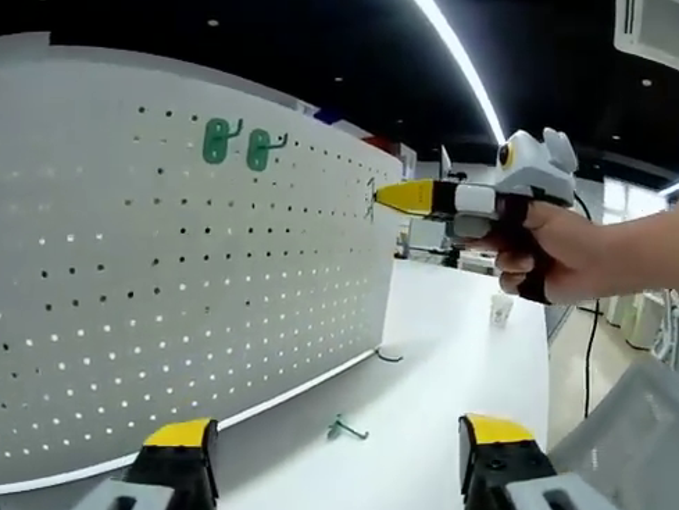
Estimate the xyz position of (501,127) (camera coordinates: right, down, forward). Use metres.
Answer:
(2.387, -1.954, 3.589)

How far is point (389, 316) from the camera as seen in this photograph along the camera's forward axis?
797mm

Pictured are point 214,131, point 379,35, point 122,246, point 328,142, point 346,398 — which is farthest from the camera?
point 379,35

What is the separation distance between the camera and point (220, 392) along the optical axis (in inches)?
11.17

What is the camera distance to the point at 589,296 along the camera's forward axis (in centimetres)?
18.3

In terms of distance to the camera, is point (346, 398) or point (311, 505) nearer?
point (311, 505)

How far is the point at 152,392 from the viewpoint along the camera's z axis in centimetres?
21.7

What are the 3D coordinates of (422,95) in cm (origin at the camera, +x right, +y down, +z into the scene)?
(109.6, -214.7, 339.3)

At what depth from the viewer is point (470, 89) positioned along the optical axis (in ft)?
9.991

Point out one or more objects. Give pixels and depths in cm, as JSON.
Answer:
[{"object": "loose hook", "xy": [345, 428], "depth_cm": 31.3}, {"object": "white desk", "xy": [443, 362], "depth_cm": 52.8}]

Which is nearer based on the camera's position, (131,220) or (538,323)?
(131,220)

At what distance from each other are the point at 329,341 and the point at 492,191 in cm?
32.4

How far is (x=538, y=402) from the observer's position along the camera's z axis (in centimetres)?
36.9

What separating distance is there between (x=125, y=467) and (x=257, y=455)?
153mm

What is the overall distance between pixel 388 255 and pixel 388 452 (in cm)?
34.2

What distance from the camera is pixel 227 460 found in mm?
236

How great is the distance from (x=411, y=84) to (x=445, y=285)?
9.656ft

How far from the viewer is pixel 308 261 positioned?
0.370 metres
